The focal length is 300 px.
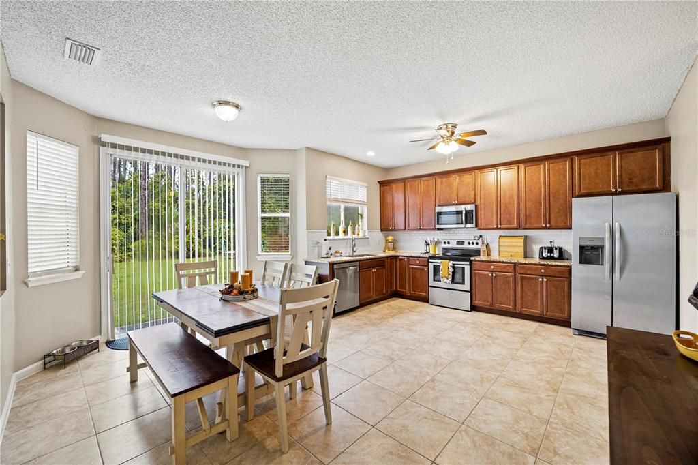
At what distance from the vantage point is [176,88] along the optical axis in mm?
2918

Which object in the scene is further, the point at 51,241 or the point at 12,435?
the point at 51,241

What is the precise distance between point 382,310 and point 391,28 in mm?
4122

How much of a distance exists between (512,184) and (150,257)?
18.1 ft

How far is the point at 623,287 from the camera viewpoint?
3.63 m

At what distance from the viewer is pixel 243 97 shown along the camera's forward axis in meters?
3.14

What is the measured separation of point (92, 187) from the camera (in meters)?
3.57

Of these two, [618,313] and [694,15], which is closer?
[694,15]

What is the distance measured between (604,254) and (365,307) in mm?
3465

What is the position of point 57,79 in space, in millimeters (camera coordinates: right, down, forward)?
(-2647, -1390, 2734)

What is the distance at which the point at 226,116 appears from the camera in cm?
327

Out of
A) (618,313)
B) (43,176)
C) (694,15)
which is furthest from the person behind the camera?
(618,313)

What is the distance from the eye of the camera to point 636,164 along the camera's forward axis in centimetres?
392

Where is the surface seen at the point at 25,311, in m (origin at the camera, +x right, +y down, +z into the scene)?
(-3.11, 0.76, 2.90)

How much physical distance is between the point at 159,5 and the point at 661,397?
3100 mm

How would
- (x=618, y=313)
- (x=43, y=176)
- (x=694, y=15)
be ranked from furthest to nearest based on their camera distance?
(x=618, y=313) > (x=43, y=176) > (x=694, y=15)

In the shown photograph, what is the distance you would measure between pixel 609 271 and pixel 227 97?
488cm

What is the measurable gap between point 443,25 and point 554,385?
10.1ft

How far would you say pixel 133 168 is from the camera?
3.91 meters

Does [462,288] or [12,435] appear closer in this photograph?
[12,435]

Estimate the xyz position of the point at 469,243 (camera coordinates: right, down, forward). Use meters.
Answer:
(2.28, 0.21, 5.66)

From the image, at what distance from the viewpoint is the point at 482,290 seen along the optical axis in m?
4.92

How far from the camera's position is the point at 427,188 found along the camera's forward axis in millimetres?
5957
